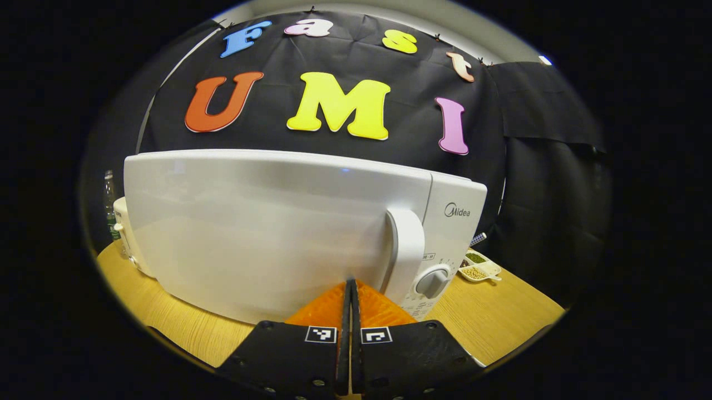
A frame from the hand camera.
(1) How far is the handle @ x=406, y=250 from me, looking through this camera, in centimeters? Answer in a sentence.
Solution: The estimated depth of the handle @ x=406, y=250 from the camera is 10.3 cm.
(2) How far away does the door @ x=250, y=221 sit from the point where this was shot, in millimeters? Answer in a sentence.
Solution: Looking through the camera, the door @ x=250, y=221 is about 109 mm away.
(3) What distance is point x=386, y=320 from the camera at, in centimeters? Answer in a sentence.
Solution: Relative to the camera, point x=386, y=320 sits at a depth of 7.9 cm.
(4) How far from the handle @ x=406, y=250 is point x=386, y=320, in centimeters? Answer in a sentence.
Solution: Between point x=386, y=320 and the handle @ x=406, y=250, the distance is 5.0 cm.
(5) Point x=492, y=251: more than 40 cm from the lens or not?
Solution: Yep
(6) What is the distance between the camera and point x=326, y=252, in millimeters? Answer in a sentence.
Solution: Point x=326, y=252 is at a depth of 122 mm.
